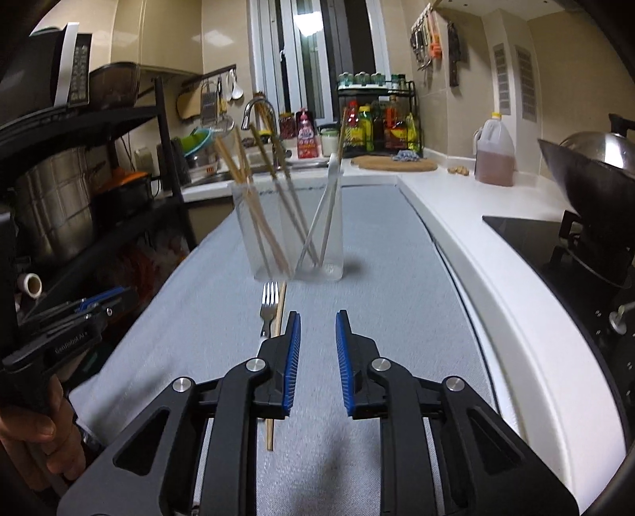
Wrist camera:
Question: Guess how far the holder at (x=287, y=234) is from the lens. Use inches.
Answer: 13.1 inches.

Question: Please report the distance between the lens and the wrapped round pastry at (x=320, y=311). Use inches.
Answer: No wrapped round pastry in this image.

Question: Is distance camera to the white counter at (x=496, y=278) smaller than 20 inches?
Answer: Yes.

